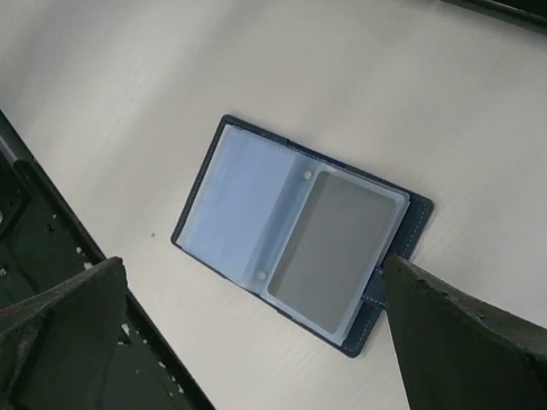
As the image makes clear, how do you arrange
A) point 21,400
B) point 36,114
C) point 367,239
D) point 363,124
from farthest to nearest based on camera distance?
point 36,114
point 363,124
point 367,239
point 21,400

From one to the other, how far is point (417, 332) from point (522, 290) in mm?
145

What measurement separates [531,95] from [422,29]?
75 mm

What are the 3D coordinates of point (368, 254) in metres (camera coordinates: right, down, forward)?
(0.054, 0.029, 0.252)

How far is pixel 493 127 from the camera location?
9.63 inches

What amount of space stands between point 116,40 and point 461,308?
37.3cm

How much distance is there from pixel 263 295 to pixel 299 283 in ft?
0.090

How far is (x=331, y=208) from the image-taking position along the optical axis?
0.269 meters

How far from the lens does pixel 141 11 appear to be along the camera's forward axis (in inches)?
14.58

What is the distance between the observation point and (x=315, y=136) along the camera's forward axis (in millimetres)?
290

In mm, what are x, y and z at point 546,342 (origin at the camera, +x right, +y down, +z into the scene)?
(50, 25, 81)

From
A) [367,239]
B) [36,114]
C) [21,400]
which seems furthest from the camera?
[36,114]

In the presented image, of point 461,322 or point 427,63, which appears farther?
point 427,63

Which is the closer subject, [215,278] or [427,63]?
[427,63]

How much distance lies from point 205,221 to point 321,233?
88mm

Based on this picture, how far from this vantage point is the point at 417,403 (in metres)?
0.117

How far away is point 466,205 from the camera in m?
0.246

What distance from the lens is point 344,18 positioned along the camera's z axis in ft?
0.952

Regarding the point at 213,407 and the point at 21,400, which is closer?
the point at 21,400

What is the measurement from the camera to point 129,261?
0.347 m

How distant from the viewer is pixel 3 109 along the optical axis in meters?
0.438

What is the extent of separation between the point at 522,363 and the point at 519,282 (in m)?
0.183

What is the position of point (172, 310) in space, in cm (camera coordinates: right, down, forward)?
(-7.5, 7.9, 32.4)
